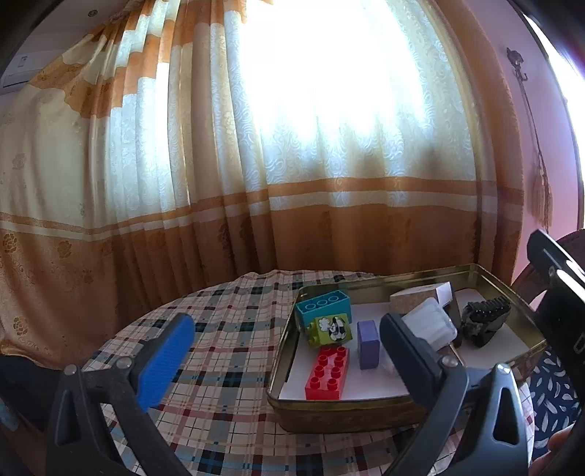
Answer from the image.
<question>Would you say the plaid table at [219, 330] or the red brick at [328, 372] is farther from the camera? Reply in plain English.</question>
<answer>The plaid table, it's more distant.</answer>
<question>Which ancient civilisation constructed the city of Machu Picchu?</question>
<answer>Machu Picchu was constructed by the Inca civilisation in the fifteenth century.</answer>
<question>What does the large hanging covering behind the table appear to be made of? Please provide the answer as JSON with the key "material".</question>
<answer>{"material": "fabric"}</answer>
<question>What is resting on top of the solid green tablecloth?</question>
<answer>The tablecloth is plaid; a container of objects.</answer>
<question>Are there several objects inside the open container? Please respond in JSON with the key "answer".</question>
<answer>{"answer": "yes"}</answer>
